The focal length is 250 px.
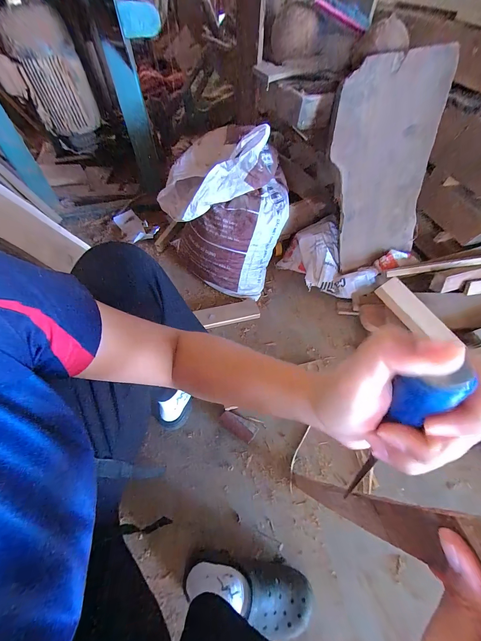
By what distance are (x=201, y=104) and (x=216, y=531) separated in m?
1.934

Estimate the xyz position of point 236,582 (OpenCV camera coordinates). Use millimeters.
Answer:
(-7, 469, 441)

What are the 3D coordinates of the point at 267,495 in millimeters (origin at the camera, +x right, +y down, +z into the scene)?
(64, 420, 592)

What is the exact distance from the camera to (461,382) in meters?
0.108

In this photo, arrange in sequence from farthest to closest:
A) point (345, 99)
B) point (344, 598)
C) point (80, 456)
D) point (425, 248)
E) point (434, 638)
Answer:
point (425, 248), point (345, 99), point (344, 598), point (80, 456), point (434, 638)

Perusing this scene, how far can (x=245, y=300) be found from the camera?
877mm

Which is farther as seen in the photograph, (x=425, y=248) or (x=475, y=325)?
(x=425, y=248)

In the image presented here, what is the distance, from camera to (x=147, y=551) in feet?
1.743

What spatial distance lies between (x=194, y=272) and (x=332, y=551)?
883 mm

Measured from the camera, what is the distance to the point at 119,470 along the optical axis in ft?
1.348

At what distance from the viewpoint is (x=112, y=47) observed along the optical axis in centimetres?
72.7

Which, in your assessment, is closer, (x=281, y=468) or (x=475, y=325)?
(x=281, y=468)

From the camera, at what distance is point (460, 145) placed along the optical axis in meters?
0.760

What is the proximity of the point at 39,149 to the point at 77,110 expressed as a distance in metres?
0.752

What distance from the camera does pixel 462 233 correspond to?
0.802 m

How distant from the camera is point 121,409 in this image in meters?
0.420

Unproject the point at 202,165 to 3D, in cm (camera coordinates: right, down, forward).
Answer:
(-11.8, -47.7, 75.9)

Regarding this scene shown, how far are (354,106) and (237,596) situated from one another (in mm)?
1037

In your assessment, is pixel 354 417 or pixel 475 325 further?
pixel 475 325

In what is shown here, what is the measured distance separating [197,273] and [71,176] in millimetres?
815

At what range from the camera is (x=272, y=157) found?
75.7cm

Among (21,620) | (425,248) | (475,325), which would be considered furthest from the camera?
(425,248)

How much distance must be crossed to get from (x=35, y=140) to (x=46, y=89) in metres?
0.735
